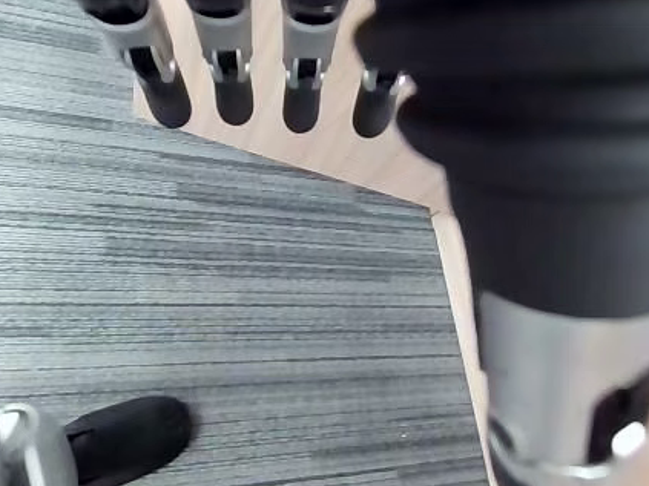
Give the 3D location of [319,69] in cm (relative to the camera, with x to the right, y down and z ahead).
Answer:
(-0.1, -4.9, 12.7)

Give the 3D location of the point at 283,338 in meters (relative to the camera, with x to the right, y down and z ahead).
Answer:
(-0.047, 0.105, 0.524)

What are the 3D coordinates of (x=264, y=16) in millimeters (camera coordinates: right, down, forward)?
(-47, -178, 352)

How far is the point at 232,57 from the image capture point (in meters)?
0.137

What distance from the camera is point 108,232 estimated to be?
19.30 inches

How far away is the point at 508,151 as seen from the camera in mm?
46

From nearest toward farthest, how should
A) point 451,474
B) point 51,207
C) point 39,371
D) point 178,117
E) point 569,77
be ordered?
point 569,77 < point 178,117 < point 39,371 < point 51,207 < point 451,474

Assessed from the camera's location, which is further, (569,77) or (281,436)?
(281,436)

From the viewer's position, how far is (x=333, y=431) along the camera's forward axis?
51.0 cm

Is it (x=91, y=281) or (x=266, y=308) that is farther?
(x=266, y=308)

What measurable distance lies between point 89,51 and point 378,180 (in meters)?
0.399

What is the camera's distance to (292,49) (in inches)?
4.46

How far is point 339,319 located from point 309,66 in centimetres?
45.6

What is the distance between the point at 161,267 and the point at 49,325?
11.9 centimetres

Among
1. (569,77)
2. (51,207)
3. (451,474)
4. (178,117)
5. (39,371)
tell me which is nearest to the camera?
(569,77)

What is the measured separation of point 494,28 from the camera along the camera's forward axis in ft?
0.137

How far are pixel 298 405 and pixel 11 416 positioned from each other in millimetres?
353

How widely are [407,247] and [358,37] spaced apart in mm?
586

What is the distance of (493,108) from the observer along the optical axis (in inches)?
1.79

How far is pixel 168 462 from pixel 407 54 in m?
0.470

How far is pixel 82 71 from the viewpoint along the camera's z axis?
549 mm

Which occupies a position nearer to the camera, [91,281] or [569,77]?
[569,77]

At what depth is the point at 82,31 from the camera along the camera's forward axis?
1.865 ft
